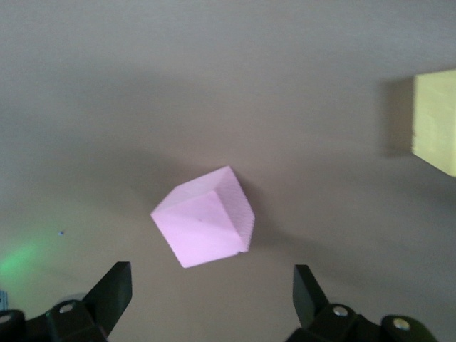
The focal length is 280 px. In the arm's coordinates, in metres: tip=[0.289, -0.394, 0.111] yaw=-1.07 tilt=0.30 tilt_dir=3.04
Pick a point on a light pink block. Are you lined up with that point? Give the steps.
Light pink block: at (204, 219)
Where the gripper would land: (230, 225)
Gap right in the image ≈ -0.021 m
Gap up in the image ≈ 0.005 m
Image right, in the arm's axes = (cos(yaw), sin(yaw)) = (cos(-1.07), sin(-1.07)) = (0.480, -0.877)
Image up, in the arm's axes = (-sin(yaw), cos(yaw)) = (0.877, 0.480)
Move = gap right · image right + gap up · image up = -0.021 · (0.480, -0.877) + 0.005 · (0.877, 0.480) = (-0.006, 0.021) m
New position = tip + move = (0.289, -0.394) + (-0.006, 0.021) = (0.283, -0.373) m
Length of the move = √((-0.006)² + 0.021²) = 0.022 m
Lined up (within 0.02 m)? 0.022 ≥ 0.02, so no
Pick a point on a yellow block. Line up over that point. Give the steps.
Yellow block: at (434, 101)
Where the gripper would land: (230, 225)
Gap right in the image ≈ 0.141 m
Gap up in the image ≈ 0.096 m
Image right, in the arm's axes = (cos(yaw), sin(yaw)) = (cos(-1.07), sin(-1.07)) = (0.480, -0.877)
Image up, in the arm's axes = (-sin(yaw), cos(yaw)) = (0.877, 0.480)
Move = gap right · image right + gap up · image up = 0.141 · (0.480, -0.877) + 0.096 · (0.877, 0.480) = (0.152, -0.078) m
New position = tip + move = (0.289, -0.394) + (0.152, -0.078) = (0.441, -0.472) m
Length of the move = √(0.152² + (-0.078)²) = 0.171 m
Lined up already (within 0.02 m)? 0.171 ≥ 0.02, so no
